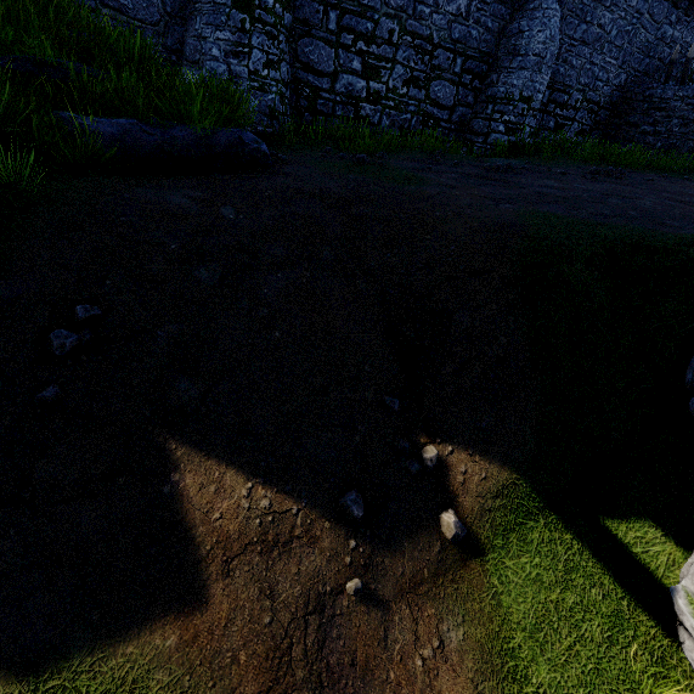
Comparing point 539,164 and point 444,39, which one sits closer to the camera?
point 539,164

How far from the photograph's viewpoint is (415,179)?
8301 mm

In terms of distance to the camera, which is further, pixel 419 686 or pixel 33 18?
pixel 33 18

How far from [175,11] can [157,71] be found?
491cm

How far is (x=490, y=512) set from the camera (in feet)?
16.0

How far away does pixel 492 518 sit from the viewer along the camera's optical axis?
4875 millimetres

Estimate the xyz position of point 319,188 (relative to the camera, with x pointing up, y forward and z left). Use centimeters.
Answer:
(296, 726, 51)

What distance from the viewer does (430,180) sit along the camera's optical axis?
832 centimetres

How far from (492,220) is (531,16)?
1235cm

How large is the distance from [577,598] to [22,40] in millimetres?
10497

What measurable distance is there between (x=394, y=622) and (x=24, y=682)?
3076 millimetres

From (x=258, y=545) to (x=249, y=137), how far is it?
282 inches

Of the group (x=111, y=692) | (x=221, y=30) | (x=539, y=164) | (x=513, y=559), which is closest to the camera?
(x=111, y=692)

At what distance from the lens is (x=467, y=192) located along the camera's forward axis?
766 cm

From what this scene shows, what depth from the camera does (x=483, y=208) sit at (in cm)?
687

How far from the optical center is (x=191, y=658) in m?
3.25

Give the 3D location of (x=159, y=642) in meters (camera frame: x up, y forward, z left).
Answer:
(-2.41, 3.23, 1.52)

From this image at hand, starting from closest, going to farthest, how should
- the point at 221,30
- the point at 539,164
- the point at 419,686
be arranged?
the point at 419,686, the point at 221,30, the point at 539,164

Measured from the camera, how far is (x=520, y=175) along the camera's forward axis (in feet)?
32.2

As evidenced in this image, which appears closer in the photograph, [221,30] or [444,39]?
[221,30]

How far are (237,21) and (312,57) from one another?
116 inches

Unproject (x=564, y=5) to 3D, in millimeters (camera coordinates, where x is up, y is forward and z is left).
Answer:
(12751, 14193, -8143)

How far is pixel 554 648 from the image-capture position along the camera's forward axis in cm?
433
